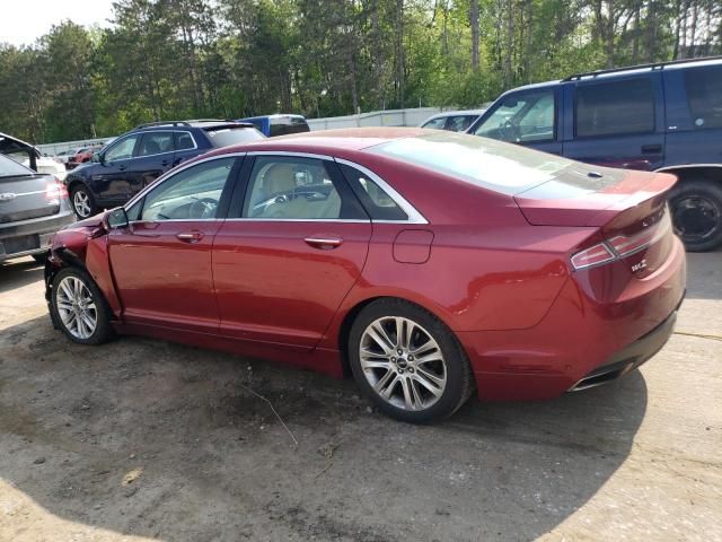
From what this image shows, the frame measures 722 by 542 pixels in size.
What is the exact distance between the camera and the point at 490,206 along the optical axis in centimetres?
298

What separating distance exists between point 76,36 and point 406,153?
2575 inches

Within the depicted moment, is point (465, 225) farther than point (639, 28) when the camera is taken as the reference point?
No

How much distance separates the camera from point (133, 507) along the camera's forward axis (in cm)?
289

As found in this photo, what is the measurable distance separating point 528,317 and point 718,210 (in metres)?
4.46

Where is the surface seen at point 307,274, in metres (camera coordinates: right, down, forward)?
(-0.31, 0.02, 3.48)

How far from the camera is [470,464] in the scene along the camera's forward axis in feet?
9.77

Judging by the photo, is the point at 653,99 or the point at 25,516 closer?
the point at 25,516

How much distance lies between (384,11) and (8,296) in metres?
42.2

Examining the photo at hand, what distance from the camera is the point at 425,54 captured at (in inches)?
1924

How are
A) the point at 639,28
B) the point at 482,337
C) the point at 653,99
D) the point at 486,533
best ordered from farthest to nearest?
the point at 639,28 > the point at 653,99 > the point at 482,337 > the point at 486,533

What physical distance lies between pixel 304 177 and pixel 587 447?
7.19ft

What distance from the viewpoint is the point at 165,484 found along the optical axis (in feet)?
10.0

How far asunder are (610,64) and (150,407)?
126ft

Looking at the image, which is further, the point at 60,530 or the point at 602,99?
the point at 602,99

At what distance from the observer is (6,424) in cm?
386

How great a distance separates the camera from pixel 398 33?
148 ft

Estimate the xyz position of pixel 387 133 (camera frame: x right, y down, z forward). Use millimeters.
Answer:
(175, -904, 3955)

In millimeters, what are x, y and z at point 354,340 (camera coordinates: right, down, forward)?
(-35, 395, 3418)

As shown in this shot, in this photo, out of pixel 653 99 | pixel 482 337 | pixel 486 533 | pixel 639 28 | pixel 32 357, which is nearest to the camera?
pixel 486 533

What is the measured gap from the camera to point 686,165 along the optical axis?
6059 mm

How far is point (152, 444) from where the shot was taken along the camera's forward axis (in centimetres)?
346

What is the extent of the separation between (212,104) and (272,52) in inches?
303
